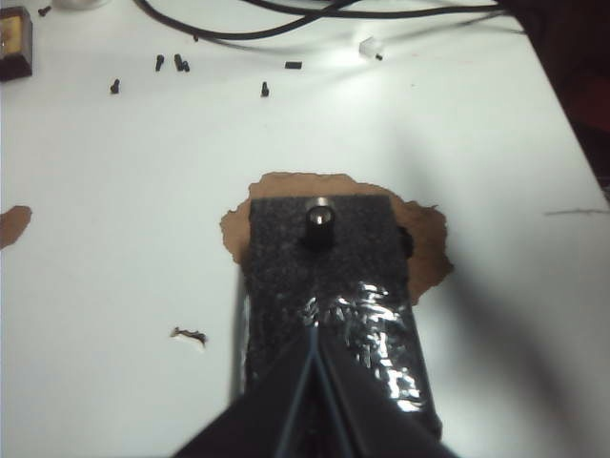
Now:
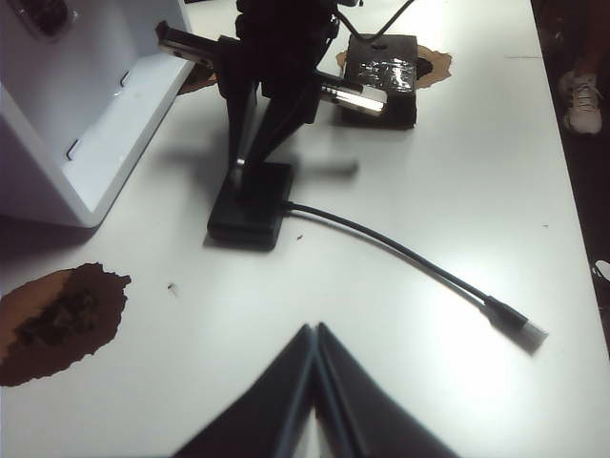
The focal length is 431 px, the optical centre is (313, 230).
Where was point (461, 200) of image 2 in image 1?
out of view
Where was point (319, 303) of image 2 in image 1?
out of view
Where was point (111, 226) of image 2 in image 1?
out of view
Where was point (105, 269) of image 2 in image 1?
out of view
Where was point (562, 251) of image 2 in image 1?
out of view
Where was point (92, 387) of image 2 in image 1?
out of view
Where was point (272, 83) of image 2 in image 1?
out of view
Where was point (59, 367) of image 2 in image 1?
out of view
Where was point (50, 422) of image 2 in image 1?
out of view
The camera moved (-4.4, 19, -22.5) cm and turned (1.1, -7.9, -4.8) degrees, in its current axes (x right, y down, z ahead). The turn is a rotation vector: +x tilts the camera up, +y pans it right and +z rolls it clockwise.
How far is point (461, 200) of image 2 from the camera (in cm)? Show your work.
Match in image 1: out of view, so can't triangulate
Estimated depth ≈ 33.3 cm
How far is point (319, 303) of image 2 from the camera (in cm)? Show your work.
Match in image 1: out of view, so can't triangulate
Estimated depth ≈ 30.0 cm
